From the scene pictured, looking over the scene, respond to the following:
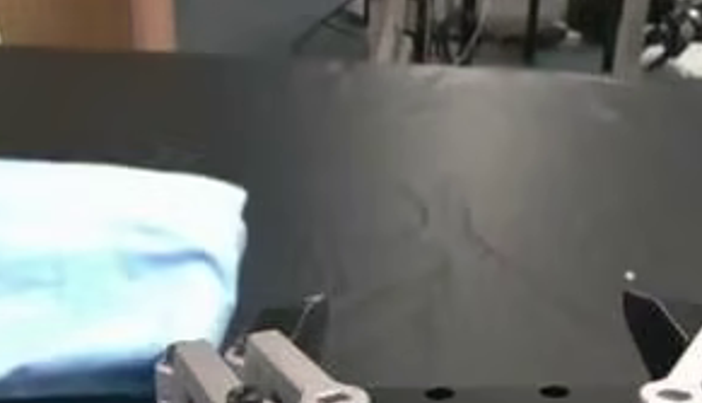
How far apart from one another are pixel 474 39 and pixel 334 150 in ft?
5.960

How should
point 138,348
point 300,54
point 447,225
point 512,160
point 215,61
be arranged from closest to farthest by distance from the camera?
point 138,348
point 447,225
point 512,160
point 215,61
point 300,54

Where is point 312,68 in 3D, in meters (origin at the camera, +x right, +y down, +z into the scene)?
(-0.036, -0.129, 0.771)

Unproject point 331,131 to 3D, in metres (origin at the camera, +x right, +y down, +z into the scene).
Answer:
(-0.014, -0.057, 0.638)

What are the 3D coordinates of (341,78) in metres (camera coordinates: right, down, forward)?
(-0.008, -0.117, 0.752)

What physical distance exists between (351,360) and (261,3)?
4.112 metres

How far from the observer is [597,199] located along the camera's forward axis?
54.1 centimetres

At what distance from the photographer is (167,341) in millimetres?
372

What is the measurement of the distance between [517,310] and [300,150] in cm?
24.0

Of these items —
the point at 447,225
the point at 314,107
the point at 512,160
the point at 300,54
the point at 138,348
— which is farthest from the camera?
the point at 300,54

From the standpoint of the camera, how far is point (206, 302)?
39.4cm

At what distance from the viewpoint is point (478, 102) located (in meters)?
0.701

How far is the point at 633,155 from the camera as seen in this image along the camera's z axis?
60.5 cm

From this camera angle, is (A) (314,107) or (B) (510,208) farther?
(A) (314,107)

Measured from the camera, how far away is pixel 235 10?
4.142m

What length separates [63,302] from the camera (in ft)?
1.304

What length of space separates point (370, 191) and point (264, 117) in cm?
15.5

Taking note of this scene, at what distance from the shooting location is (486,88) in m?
0.741

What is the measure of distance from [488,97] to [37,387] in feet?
1.538

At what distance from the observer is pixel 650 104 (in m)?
0.711

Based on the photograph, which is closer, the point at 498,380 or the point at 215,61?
the point at 498,380

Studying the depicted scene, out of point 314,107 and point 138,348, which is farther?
point 314,107

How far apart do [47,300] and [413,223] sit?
21.6 centimetres
